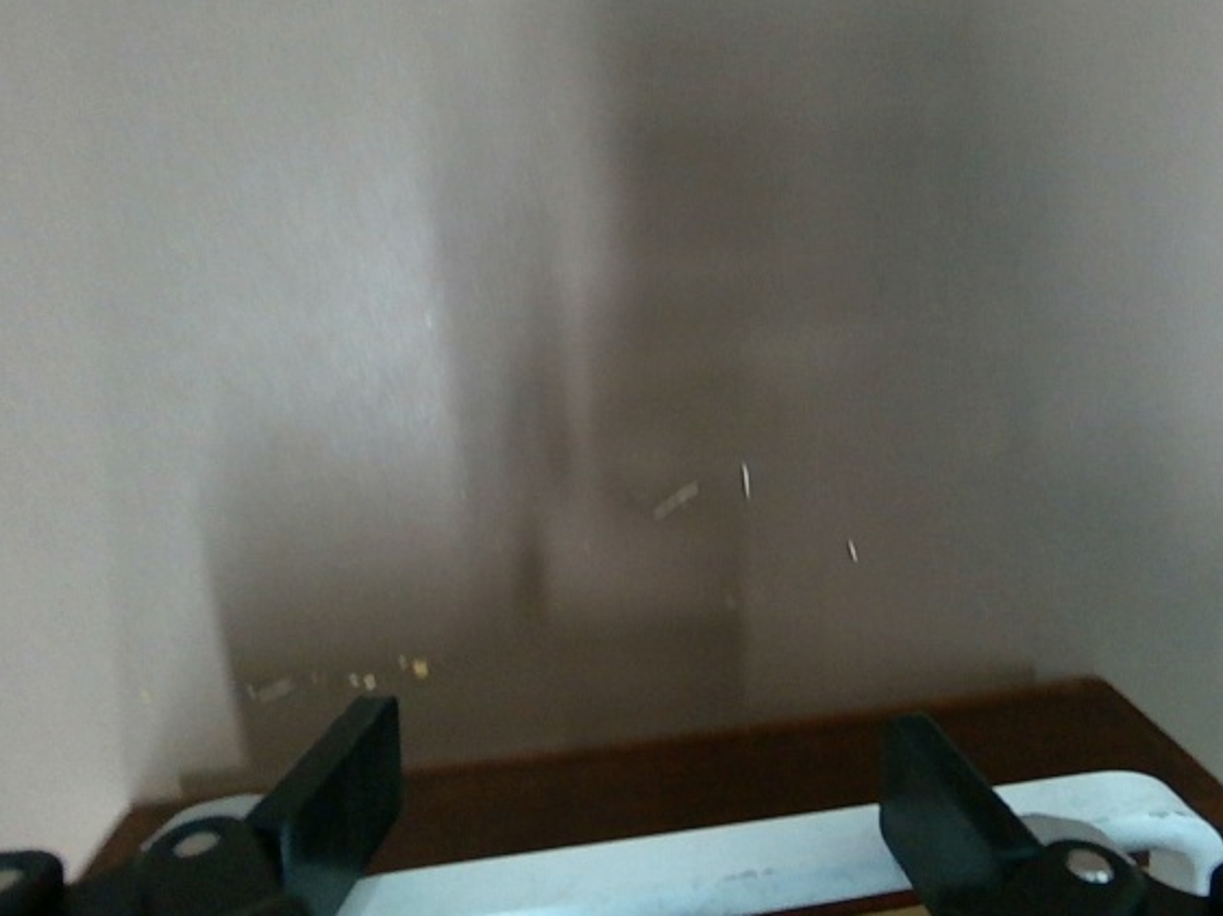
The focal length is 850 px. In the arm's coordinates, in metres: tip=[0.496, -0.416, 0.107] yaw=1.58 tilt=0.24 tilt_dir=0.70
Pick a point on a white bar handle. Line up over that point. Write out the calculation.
White bar handle: pixel (719, 864)
Spot straight below the gripper: (616, 504)
Gap right in the picture: about 0.008 m
Gap up in the picture: about -0.008 m
Picture right, in the arm's axes = (cos(yaw), sin(yaw)) = (cos(1.58), sin(1.58)) = (-0.009, 1.000)
Picture up, in the arm's axes = (-sin(yaw), cos(yaw)) = (-1.000, -0.009)
Move = gap right * picture right + gap up * picture up = 0.008 * (-0.009, 1.000) + (-0.008) * (-1.000, -0.009) = (0.008, 0.008) m
New position = tip + move = (0.496, -0.416) + (0.008, 0.008) = (0.504, -0.408) m
Distance to move = sqrt(0.008^2 + 0.008^2) = 0.011 m
Lined up before the move (within 0.02 m)? 0.011 < 0.02, so yes
